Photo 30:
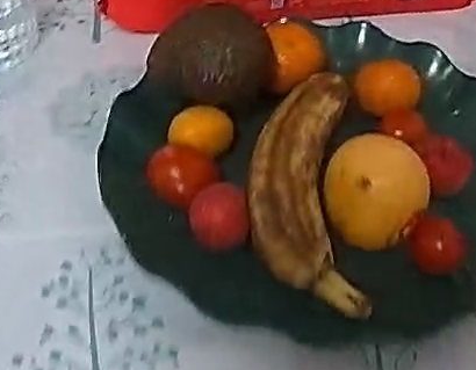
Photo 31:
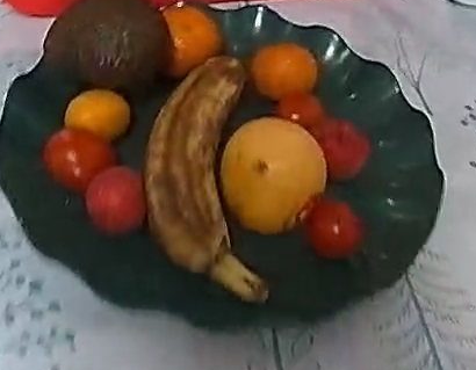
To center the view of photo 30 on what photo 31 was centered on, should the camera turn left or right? Right.
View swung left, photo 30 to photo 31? No.
